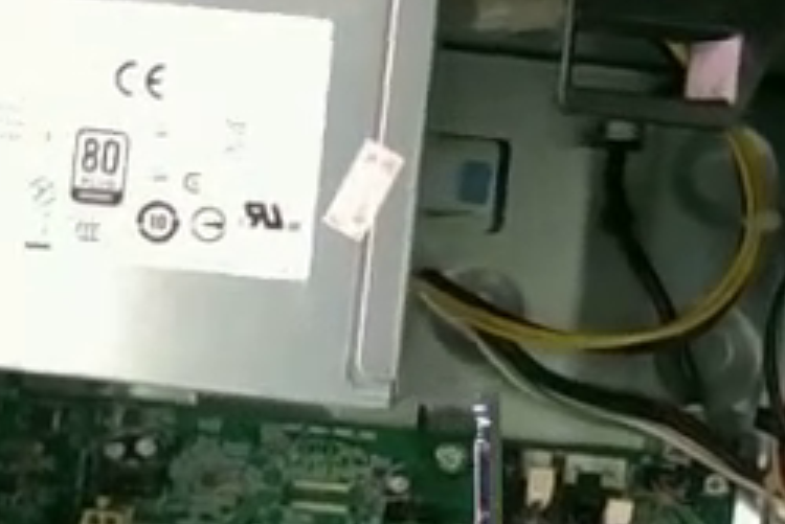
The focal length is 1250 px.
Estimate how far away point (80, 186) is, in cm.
20.0
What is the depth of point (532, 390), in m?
0.338
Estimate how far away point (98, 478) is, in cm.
34.0
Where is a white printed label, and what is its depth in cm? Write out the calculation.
Location: (146, 136)
Endpoints: (65, 265), (90, 0)
Size in pixels = √((90 − 65)² + (265 − 0)²) = 266 px
Actual size ≈ 4.3 cm
Depth = focal length × actual size / size in pixels = 1250 × 4.3 / 266 = 20.2 cm
